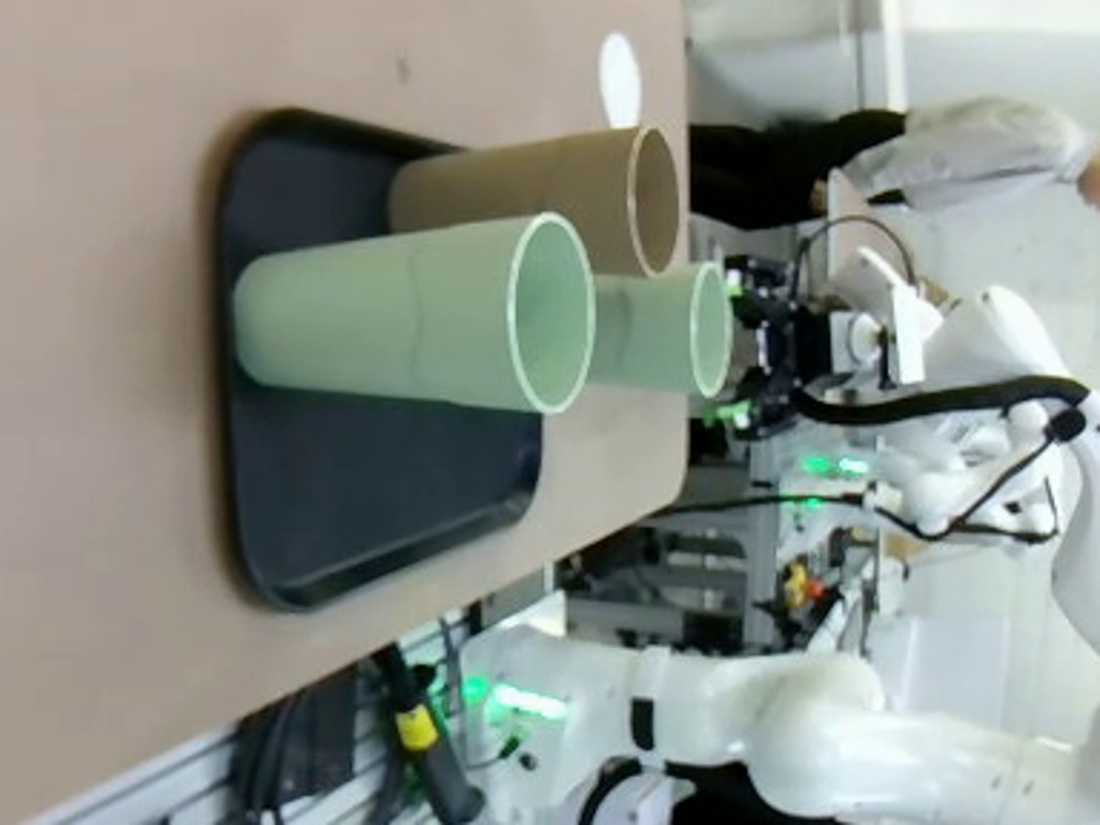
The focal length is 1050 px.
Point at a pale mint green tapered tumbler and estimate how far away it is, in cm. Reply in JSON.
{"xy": [456, 313], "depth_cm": 41.8}
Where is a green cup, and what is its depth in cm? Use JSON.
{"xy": [666, 327], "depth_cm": 62.8}
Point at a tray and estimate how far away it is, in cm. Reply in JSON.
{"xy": [353, 491], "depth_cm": 59.5}
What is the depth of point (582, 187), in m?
0.535
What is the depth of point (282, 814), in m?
0.781
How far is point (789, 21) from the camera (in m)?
3.627
